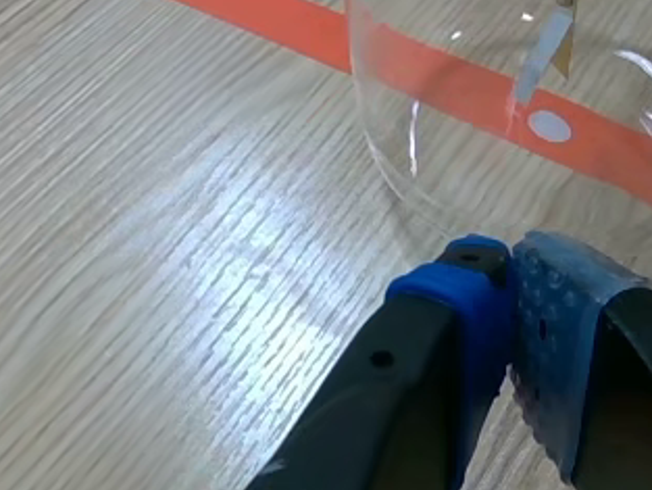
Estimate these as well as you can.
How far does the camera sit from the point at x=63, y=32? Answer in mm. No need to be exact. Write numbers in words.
Two hundred fifty-four millimetres
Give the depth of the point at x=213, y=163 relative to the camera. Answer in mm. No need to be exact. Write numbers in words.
Two hundred seventeen millimetres
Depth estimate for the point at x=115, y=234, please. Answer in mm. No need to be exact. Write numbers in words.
Two hundred nine millimetres
